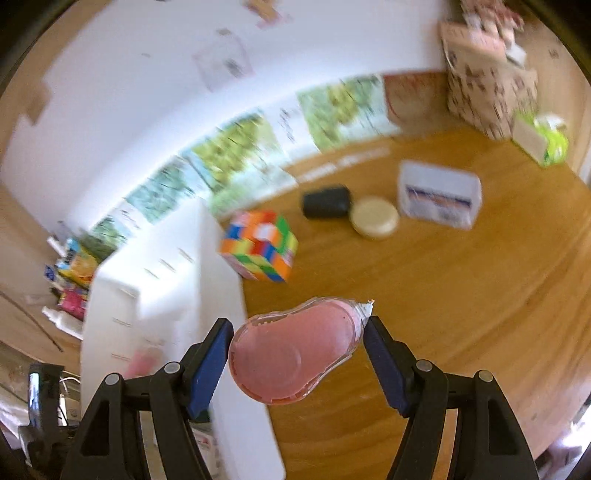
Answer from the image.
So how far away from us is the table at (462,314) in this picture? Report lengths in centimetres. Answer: 17.0 cm.
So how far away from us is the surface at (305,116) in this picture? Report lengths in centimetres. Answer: 33.5 cm.
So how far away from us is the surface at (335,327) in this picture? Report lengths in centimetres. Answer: 10.5 cm.
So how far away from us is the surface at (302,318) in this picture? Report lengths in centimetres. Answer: 10.7 cm.
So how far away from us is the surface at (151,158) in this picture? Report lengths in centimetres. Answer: 31.1 cm.
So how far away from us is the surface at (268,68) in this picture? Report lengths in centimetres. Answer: 25.4 cm.
